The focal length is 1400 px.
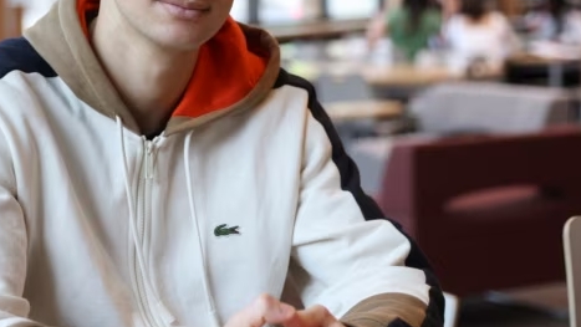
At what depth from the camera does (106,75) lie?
1829 millimetres

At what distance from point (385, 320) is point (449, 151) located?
360 cm

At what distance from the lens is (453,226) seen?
17.4 feet

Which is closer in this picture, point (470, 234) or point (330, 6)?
point (470, 234)

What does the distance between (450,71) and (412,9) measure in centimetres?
85

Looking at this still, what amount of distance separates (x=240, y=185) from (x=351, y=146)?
16.2 feet

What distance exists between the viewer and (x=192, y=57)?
188cm

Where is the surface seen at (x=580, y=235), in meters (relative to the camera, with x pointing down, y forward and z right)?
(0.12, 2.31, 0.48)

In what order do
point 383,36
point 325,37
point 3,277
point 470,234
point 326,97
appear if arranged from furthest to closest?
1. point 325,37
2. point 383,36
3. point 326,97
4. point 470,234
5. point 3,277

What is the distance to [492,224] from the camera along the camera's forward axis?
5.38 m

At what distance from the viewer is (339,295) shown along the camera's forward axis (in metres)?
1.88

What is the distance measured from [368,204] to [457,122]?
5.57 m

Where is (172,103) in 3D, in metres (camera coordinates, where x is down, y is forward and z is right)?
(-0.08, 1.90, -0.16)

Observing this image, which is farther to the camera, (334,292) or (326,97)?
(326,97)

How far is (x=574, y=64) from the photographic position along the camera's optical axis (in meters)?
11.5

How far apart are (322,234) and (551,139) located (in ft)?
12.3

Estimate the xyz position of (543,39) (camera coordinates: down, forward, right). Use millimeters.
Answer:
(-1078, 12128, 2186)

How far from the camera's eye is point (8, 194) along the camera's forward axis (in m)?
1.72

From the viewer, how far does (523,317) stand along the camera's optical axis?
5.79 m

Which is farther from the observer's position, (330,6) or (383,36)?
(330,6)

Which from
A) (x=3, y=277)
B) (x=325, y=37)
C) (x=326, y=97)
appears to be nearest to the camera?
(x=3, y=277)

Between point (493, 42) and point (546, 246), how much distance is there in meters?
4.81

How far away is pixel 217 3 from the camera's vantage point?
176 centimetres
